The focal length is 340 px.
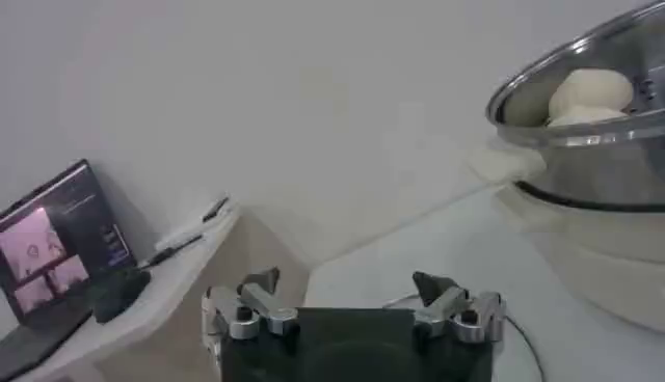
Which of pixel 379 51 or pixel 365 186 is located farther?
pixel 365 186

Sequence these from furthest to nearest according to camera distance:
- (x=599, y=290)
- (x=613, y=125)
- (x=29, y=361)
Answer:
1. (x=29, y=361)
2. (x=599, y=290)
3. (x=613, y=125)

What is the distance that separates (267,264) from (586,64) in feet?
2.152

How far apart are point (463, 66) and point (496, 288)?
0.376 meters

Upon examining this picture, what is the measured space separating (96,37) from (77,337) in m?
0.531

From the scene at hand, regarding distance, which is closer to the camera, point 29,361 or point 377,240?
point 29,361

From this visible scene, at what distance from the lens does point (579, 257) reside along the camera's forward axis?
326mm

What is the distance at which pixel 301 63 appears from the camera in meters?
0.620

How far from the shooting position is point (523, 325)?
0.384 m

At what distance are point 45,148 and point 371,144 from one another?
27.25 inches

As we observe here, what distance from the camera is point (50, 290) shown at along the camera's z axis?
0.775 m

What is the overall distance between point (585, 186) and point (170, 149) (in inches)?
27.21

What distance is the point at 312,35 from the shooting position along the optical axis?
601mm

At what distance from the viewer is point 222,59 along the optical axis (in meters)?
0.630

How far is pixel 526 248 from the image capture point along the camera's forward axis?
18.92 inches

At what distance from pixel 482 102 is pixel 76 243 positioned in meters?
0.889

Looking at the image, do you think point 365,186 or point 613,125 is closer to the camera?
point 613,125

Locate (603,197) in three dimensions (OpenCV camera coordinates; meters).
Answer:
(0.204, 0.002, 0.258)

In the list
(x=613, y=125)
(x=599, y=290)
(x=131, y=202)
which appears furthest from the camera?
(x=131, y=202)

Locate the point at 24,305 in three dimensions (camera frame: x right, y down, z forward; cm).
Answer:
(-72.1, 25.7, 79.5)

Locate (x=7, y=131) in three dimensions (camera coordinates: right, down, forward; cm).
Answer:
(-68.9, -13.6, 72.2)

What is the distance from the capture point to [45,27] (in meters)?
0.644

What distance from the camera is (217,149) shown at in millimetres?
691
